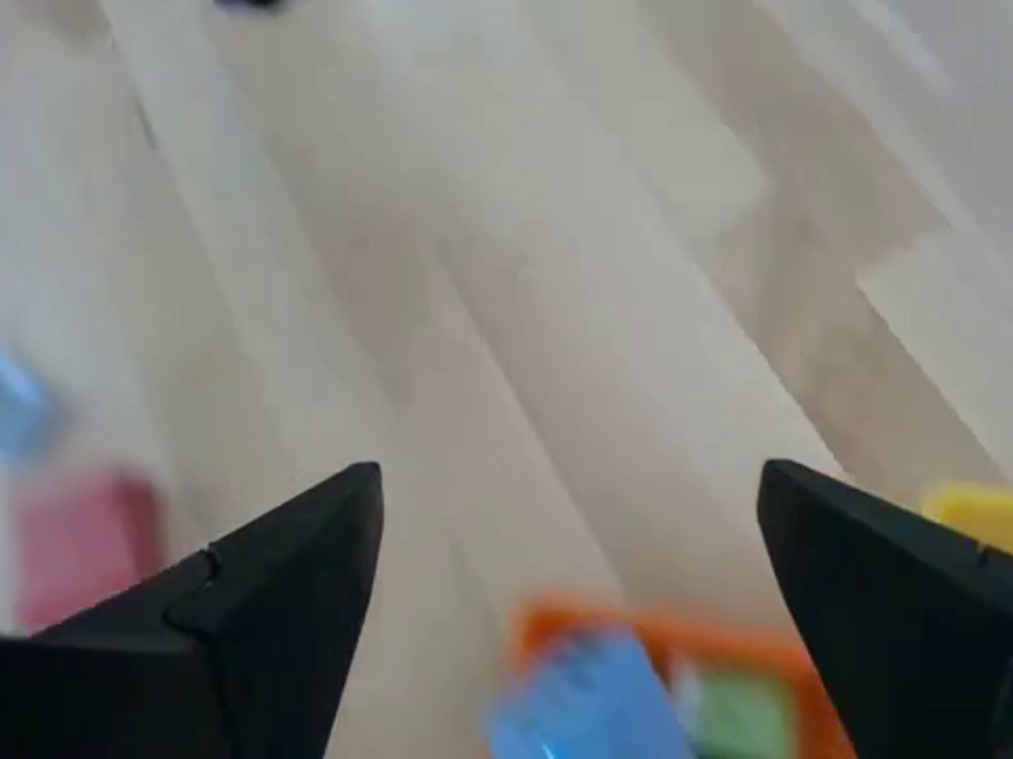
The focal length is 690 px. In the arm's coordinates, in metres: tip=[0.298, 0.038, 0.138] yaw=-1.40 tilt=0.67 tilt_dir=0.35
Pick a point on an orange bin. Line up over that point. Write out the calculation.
Orange bin: pixel (556, 618)
Spot straight below the gripper: (599, 546)
Gap right in the picture ≈ -0.012 m
Gap up in the picture ≈ -0.023 m
Picture right, in the arm's axes = (cos(yaw), sin(yaw)) = (cos(-1.40), sin(-1.40)) = (0.170, -0.985)
Picture up, in the arm's axes = (-sin(yaw), cos(yaw)) = (0.985, 0.170)
Move = gap right × picture right + gap up × picture up = -0.012 × (0.170, -0.985) + (-0.023) × (0.985, 0.170) = (-0.025, 0.008) m
Target = tip + move = (0.298, 0.038) + (-0.025, 0.008) = (0.273, 0.046) m
Length of the move = √((-0.025)² + 0.008²) = 0.026 m
Lined up already (within 0.02 m)? 0.026 ≥ 0.02, so no
